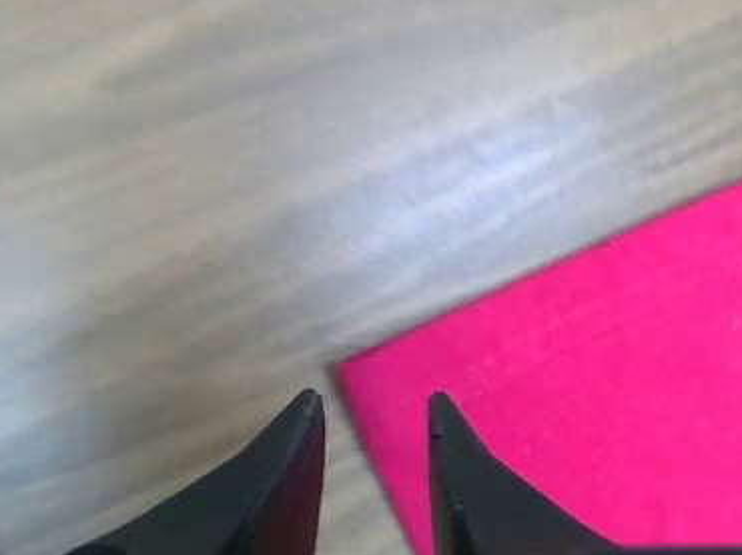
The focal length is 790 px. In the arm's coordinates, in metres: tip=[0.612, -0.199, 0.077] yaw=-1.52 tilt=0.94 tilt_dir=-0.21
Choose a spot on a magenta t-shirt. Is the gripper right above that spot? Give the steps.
Magenta t-shirt: at (716, 377)
Where the gripper would land: (316, 388)
Error right in the picture ≈ 0.119 m
Error up in the picture ≈ -0.001 m
Picture right, in the arm's axes = (cos(yaw), sin(yaw)) = (cos(-1.52), sin(-1.52)) = (0.051, -0.999)
Picture up, in the arm's axes = (-sin(yaw), cos(yaw)) = (0.999, 0.051)
Move = error right * picture right + error up * picture up = 0.119 * (0.051, -0.999) + (-0.001) * (0.999, 0.051) = (0.005, -0.119) m
Goal = tip + move = (0.612, -0.199) + (0.005, -0.119) = (0.617, -0.318) m
Distance to move = sqrt(0.005^2 + (-0.119)^2) = 0.119 m
Lined up (within 0.02 m)? 0.119 >= 0.02, so no
